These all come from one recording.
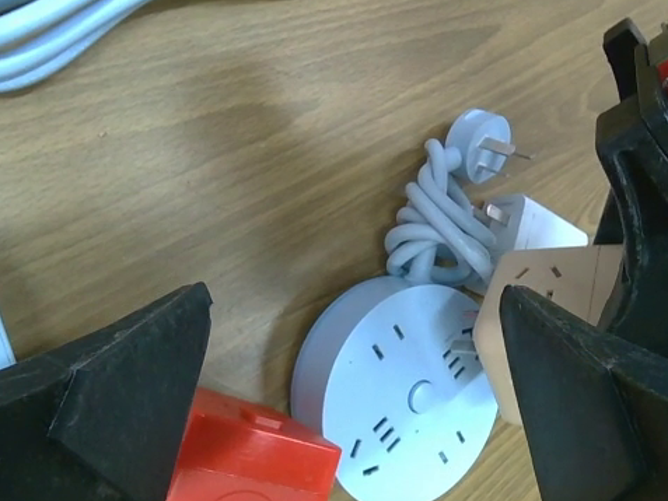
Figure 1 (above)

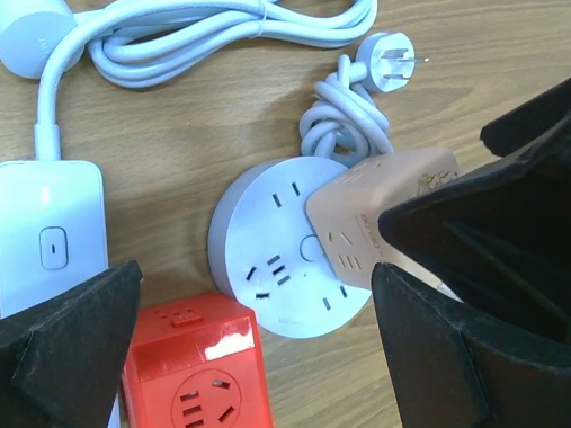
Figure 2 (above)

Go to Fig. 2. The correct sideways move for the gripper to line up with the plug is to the left.
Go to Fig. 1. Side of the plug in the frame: right.
